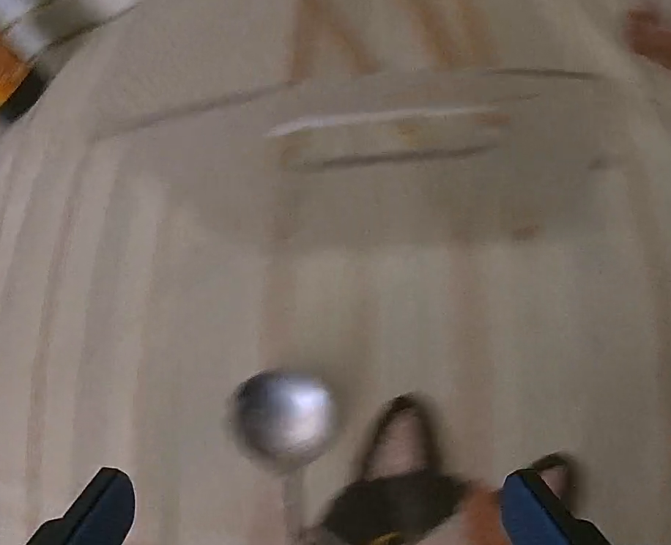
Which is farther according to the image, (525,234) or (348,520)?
(525,234)

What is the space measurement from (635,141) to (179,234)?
23.9 centimetres

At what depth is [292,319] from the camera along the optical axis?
0.19m

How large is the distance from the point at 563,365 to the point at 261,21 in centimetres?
26.8

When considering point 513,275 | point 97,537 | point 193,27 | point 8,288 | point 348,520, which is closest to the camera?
point 97,537

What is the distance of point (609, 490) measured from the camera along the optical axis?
0.14m

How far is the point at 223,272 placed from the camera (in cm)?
20.0

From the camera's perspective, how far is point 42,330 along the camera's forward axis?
0.689 feet

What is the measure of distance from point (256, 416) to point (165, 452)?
0.05m

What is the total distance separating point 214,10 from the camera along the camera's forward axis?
0.28m

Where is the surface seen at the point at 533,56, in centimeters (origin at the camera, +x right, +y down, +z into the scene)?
(11.2, -12.8, 21.9)

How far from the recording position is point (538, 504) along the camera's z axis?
7.8cm

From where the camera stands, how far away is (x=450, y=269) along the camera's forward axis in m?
0.18

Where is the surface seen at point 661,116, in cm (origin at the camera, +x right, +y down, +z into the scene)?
(18.2, -9.6, 19.4)

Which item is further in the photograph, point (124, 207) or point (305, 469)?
point (124, 207)

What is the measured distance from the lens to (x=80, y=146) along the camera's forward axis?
25.6cm

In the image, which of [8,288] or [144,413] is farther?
[8,288]

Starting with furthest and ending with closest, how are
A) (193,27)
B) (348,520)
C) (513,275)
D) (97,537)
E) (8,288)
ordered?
(193,27)
(8,288)
(513,275)
(348,520)
(97,537)

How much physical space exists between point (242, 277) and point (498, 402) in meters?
0.12

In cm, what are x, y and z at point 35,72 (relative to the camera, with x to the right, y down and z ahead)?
(-23.8, -17.6, 28.2)

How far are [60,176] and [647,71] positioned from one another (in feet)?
1.22

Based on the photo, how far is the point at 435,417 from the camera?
0.532 ft

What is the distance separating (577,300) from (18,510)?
0.30 metres
